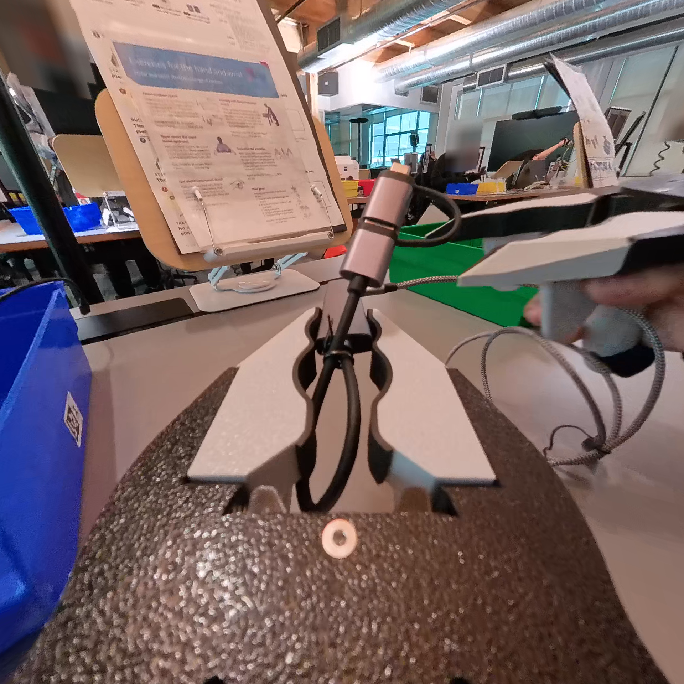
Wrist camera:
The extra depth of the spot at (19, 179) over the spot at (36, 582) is seventeen inches.
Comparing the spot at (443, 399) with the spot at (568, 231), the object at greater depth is the spot at (568, 231).
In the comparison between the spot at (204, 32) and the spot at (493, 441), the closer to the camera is the spot at (493, 441).
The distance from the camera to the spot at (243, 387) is three inches.
